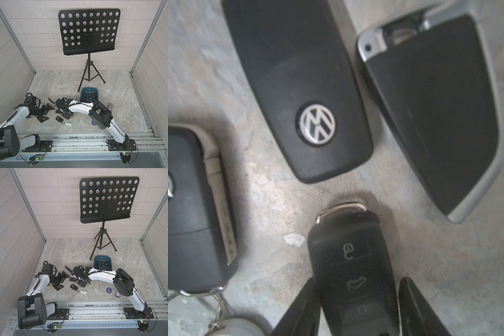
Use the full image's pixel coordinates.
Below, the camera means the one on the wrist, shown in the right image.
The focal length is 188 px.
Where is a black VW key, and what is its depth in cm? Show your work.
Location: (307, 95)
Opposite edges: (255, 97), (350, 61)
Size in pixels = sqrt((350 - 255)**2 + (97 - 61)**2) = 102 px
Real size ~ 3.6 cm
Distance from the camera = focal length * real size / size in pixels = 188 * 3.6 / 102 = 6.6 cm
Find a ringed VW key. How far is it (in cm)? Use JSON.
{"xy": [170, 204], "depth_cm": 7.4}
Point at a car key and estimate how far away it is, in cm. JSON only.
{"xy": [353, 267], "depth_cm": 8.2}
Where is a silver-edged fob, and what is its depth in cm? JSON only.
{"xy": [437, 117], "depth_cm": 7.2}
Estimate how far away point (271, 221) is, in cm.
9.3
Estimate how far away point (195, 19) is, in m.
0.074
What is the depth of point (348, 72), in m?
0.068
